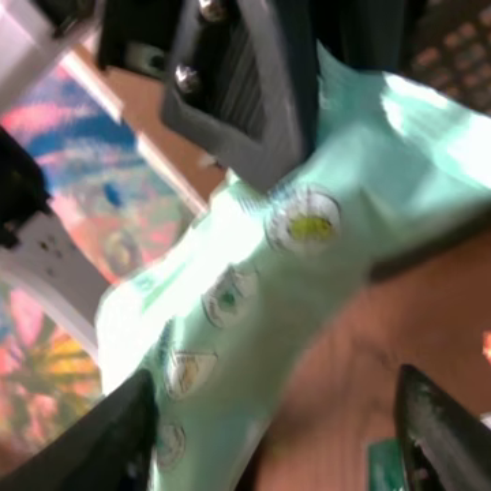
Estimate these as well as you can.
left or right of the jaws: the crinkled pale-green plastic packet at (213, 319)
A) left B) right
A) left

by how far is the crinkled pale-green plastic packet above or below the gripper axis in the wrist cam image
A) down 0.02 m B) up 0.02 m
B) up 0.02 m

